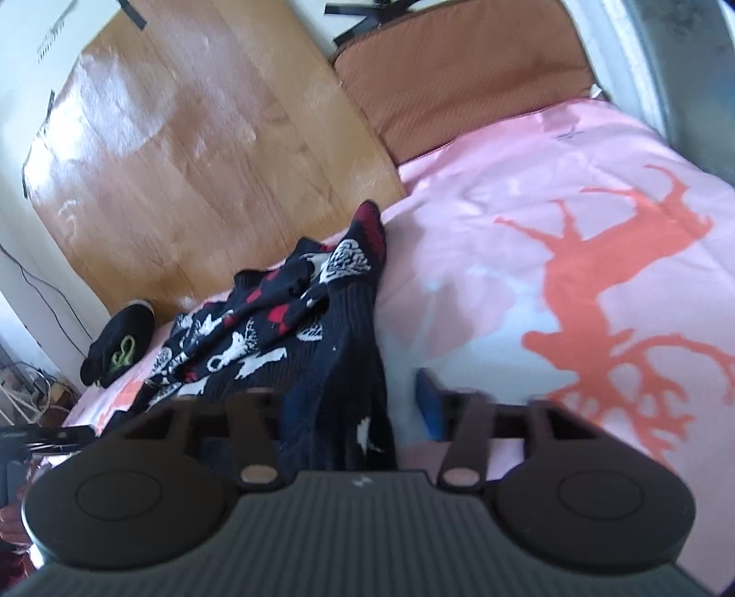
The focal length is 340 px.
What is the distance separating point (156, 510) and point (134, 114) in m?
0.605

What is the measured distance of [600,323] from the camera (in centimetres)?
13.2

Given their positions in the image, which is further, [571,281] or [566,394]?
[571,281]

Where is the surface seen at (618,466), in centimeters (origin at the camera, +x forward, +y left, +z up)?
(4.7, -5.5, -3.3)

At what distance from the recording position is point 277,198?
1.591 ft

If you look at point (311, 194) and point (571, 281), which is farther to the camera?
point (311, 194)

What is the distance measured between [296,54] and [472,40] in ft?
0.799

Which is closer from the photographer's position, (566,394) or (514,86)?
(566,394)

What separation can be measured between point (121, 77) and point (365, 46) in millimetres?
403

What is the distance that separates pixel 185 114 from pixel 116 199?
22.5cm

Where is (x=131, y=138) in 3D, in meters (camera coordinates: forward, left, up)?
(0.435, 0.376, 0.284)

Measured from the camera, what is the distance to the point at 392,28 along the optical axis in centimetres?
34.5

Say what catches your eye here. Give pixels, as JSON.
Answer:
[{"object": "blanket", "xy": [551, 229]}]

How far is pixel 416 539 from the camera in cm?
4.0

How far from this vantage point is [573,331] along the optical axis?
139 mm

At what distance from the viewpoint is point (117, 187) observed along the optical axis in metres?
0.486

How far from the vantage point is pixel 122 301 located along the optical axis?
2.069ft

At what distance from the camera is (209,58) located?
0.365 meters
